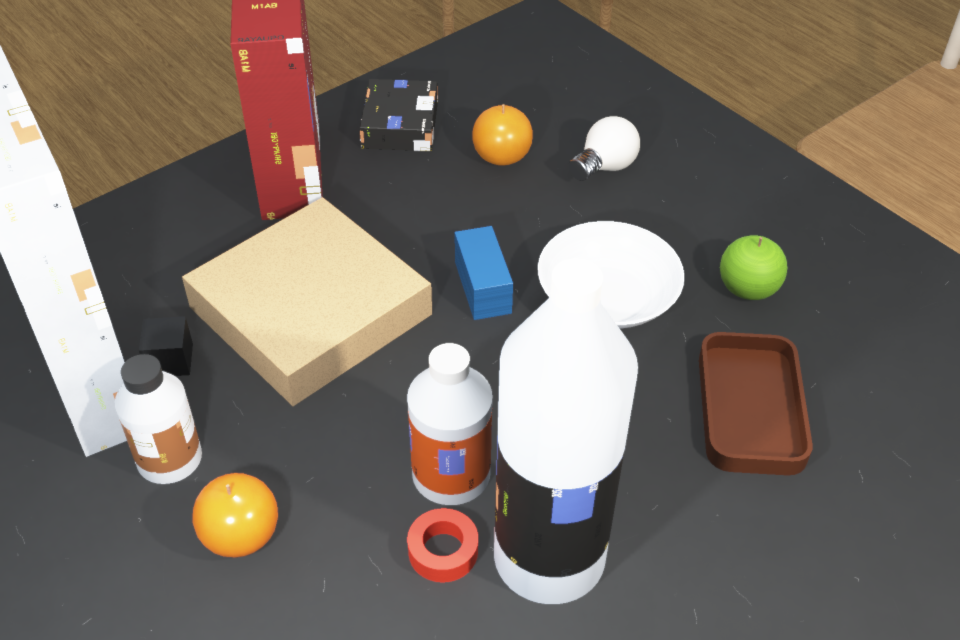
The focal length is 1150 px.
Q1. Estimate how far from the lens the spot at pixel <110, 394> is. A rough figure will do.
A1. Approx. 93 cm

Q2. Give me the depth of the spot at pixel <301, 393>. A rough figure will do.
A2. Approx. 100 cm

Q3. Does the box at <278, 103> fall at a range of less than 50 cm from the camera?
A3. Nope

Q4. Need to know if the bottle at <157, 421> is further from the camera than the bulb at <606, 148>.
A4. Nope

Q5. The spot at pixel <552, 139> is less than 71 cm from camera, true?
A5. Nope

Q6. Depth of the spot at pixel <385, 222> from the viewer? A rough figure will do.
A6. Approx. 116 cm

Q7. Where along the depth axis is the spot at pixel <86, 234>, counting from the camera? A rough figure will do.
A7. Approx. 115 cm

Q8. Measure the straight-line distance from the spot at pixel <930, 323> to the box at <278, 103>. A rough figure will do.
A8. Approx. 64 cm

